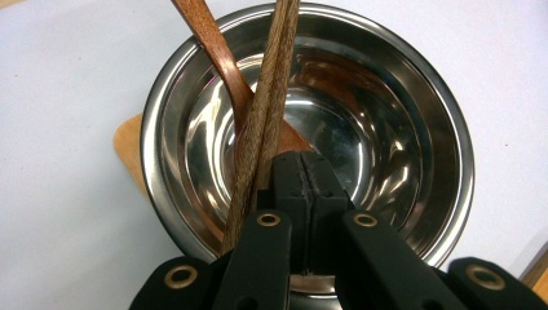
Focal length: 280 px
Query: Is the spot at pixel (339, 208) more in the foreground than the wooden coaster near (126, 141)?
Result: Yes.
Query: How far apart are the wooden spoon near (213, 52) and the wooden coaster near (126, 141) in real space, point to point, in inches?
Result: 2.9
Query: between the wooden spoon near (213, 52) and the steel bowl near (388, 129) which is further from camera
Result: steel bowl
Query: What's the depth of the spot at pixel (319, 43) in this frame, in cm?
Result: 14.5
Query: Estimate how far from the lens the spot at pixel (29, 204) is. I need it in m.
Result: 0.139
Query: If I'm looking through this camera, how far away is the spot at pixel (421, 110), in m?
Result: 0.133
